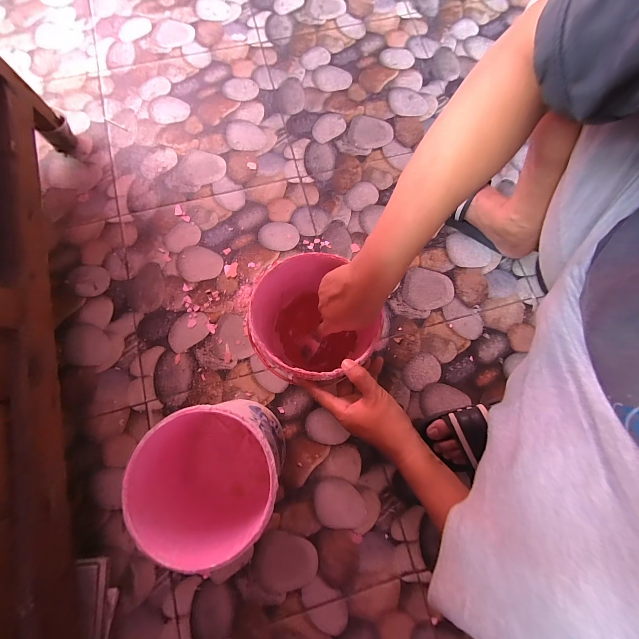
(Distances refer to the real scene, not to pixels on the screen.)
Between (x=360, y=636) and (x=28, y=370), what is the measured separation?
26.36 inches

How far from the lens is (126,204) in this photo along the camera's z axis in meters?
0.624

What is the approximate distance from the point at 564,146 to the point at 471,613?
18.46 inches

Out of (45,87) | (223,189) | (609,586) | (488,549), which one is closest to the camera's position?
(609,586)

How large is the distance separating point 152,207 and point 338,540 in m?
0.764

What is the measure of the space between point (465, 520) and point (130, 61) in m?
1.113

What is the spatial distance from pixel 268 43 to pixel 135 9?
38.4 cm

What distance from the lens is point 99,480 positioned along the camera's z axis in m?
0.500

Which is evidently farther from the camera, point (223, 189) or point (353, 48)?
point (353, 48)

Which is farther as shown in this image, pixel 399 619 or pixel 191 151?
pixel 191 151

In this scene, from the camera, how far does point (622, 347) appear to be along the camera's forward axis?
8.29 inches

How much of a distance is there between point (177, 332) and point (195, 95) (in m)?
0.583

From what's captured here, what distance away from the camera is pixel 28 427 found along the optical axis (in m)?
0.397

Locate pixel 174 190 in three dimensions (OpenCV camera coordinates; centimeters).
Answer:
(-32.1, -28.7, 63.1)

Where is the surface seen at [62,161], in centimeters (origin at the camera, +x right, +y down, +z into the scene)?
(-58.5, -35.9, 64.5)

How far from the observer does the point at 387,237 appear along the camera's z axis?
0.988 ft

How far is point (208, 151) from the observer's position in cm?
66.4

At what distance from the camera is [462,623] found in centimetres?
19.5

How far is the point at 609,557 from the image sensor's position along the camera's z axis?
0.496 feet

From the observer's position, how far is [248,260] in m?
0.598

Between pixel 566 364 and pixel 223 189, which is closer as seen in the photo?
pixel 566 364

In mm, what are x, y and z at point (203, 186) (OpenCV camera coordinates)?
(-259, -298, 634)

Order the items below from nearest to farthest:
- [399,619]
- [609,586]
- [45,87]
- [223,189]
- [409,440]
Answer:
[609,586]
[409,440]
[399,619]
[223,189]
[45,87]
